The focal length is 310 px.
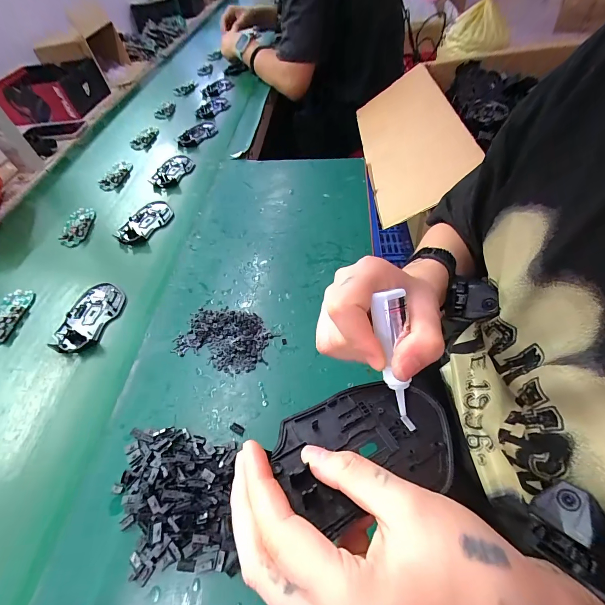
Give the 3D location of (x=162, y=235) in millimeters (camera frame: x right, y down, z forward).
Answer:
(-238, -114, 534)

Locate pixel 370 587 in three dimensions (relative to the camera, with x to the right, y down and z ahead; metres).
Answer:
(0.025, 0.106, 0.117)

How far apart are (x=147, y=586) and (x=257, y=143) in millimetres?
842

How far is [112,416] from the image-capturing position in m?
0.344

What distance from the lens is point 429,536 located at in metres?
0.132

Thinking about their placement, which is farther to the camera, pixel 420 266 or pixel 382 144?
pixel 382 144

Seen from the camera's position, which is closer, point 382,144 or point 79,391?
point 79,391

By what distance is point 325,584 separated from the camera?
118 millimetres

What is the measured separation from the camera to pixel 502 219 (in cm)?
26.9

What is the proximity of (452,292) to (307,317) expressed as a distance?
0.578 feet

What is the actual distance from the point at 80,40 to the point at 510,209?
1.138 meters

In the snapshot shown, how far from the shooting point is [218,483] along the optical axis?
0.288 meters

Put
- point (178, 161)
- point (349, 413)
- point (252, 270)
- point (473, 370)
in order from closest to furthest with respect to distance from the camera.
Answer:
point (349, 413)
point (473, 370)
point (252, 270)
point (178, 161)

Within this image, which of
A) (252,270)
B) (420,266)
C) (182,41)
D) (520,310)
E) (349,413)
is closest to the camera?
(349,413)

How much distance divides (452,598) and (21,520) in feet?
1.253

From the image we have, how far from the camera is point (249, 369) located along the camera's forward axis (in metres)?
0.370

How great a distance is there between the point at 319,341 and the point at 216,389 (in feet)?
0.650

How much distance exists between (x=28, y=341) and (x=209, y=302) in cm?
25.0

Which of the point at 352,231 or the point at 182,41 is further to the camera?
the point at 182,41

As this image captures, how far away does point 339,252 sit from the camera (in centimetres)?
47.9

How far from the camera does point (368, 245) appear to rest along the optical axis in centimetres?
48.5

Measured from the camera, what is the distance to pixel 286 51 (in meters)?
0.813

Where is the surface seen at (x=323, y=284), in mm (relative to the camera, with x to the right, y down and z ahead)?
(29, -26, 445)
